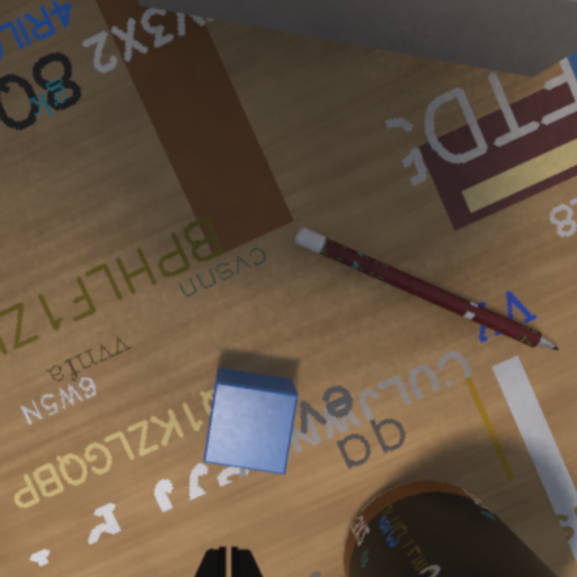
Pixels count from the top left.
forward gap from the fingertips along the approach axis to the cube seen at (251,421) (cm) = 14
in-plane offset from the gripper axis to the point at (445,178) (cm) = 9 right, 4 up
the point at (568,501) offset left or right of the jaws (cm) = 15 right
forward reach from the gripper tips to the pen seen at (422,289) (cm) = 17
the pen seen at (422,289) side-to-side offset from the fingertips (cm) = 8 right
